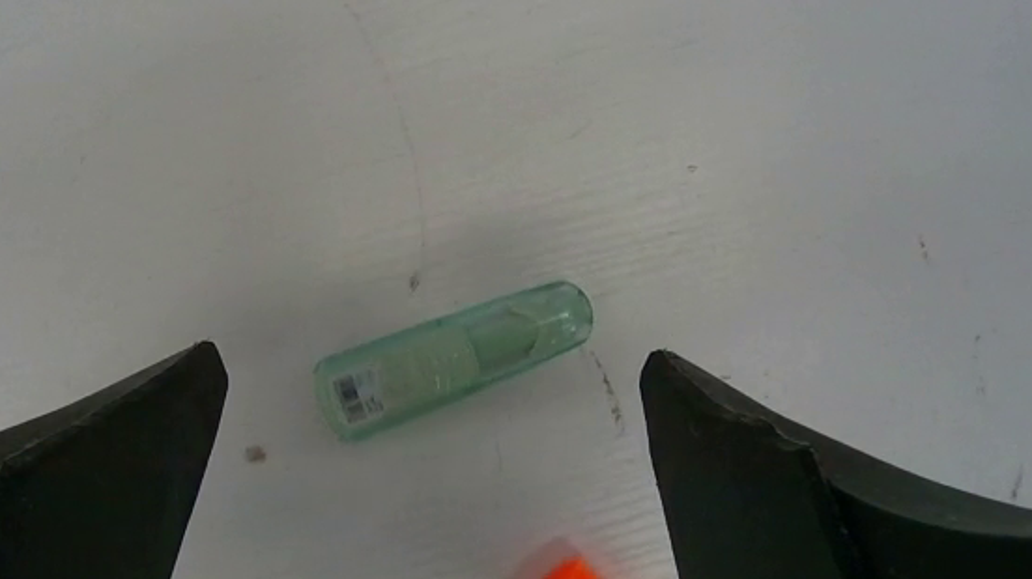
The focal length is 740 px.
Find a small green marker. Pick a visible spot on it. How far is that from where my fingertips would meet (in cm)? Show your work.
Where the fingertips would meet: at (431, 369), depth ~ 14.9 cm
Small green marker: at (397, 378), depth ~ 21.9 cm
Ahead = object depth - fingertip depth = 21.9 - 14.9 = 7.0 cm
Right of the fingertips ~ -1.3 cm
Down from the fingertips ~ 1.0 cm
Total distance = sqrt(ahead**2 + right**2 + down**2) = sqrt(7.0**2 + (-1.3)**2 + 1.0**2) = 7.2 cm
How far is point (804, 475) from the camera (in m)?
0.085
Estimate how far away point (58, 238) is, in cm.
23.2
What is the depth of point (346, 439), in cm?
22.4
